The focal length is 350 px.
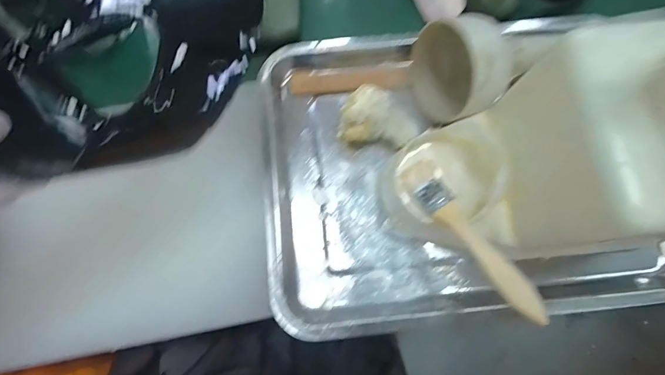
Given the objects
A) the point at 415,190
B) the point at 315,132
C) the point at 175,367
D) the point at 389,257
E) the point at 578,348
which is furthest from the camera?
the point at 578,348

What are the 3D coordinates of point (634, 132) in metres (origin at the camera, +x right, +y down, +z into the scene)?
(0.171, -0.031, 0.200)

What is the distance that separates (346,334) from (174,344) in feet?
0.884

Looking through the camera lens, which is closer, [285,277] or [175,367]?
[285,277]

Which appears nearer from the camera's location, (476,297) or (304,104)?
(476,297)

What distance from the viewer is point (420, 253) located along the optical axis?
0.335 m

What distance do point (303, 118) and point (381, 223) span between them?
13.8 cm

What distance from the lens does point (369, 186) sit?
1.148 ft

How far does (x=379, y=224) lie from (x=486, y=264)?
112mm

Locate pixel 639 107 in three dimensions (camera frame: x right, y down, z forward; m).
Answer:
(0.176, -0.046, 0.202)

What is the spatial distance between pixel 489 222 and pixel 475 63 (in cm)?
13.1

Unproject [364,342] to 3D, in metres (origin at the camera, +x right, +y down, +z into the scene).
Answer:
(0.039, 0.188, 0.430)

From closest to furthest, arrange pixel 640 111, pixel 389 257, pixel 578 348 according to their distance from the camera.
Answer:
pixel 640 111 < pixel 389 257 < pixel 578 348

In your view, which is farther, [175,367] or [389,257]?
[175,367]

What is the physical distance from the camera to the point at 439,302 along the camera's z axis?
1.055 feet

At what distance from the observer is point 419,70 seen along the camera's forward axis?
0.358m

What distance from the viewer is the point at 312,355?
430 mm

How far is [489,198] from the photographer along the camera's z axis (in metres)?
0.288

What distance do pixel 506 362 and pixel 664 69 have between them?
3.492ft

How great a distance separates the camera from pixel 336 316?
309 mm

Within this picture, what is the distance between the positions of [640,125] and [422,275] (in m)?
0.199

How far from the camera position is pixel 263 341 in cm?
46.0

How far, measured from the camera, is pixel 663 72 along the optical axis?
20.1 centimetres
